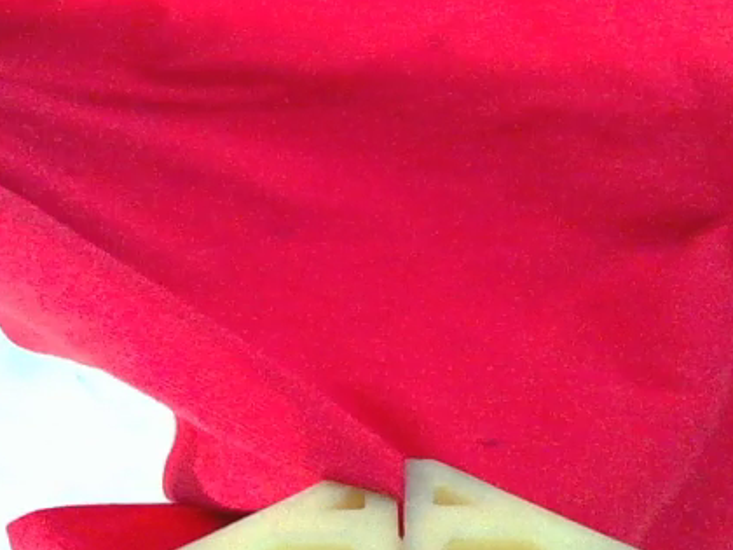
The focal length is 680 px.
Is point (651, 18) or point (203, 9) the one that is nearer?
point (651, 18)

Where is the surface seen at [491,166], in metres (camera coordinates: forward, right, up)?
(0.258, 0.048, 0.042)

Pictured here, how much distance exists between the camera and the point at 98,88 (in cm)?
29.0

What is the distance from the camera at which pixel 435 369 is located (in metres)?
0.244

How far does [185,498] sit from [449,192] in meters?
0.154

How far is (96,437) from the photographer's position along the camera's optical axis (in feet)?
0.964

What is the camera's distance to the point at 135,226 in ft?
0.885

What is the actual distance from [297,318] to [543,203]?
101 mm

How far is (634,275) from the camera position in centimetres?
23.7

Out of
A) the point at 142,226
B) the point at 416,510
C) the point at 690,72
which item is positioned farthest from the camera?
the point at 142,226

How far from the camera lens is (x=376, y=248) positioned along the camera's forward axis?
0.261 metres

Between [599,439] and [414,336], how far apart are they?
0.071 metres

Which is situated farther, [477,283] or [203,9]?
[203,9]

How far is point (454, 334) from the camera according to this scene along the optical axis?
24.7 cm

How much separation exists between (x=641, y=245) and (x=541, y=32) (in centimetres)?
9.0

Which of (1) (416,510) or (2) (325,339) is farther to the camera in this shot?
(2) (325,339)

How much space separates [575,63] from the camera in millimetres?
250

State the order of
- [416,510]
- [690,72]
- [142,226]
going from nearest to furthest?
[416,510] → [690,72] → [142,226]

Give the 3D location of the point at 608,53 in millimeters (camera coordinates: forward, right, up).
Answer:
(247, 91, 83)

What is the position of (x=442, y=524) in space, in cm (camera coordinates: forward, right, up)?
(7.5, 0.8, -2.7)

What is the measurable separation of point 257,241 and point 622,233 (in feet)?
0.450

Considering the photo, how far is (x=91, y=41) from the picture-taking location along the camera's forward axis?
29.9 centimetres

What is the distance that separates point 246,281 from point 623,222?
14.1cm
